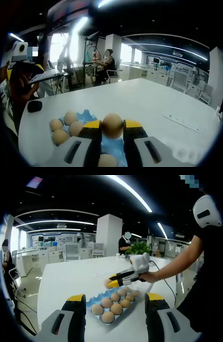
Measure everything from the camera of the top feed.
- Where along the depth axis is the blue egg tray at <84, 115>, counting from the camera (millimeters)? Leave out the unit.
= 215
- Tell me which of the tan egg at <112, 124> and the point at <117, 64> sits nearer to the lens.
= tan egg at <112, 124>
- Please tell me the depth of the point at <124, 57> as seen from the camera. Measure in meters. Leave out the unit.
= 5.05
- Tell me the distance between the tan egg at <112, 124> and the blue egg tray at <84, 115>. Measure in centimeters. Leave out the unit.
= 15
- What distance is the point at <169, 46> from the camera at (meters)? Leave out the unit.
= 3.15
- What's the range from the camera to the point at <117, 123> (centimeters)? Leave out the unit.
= 11
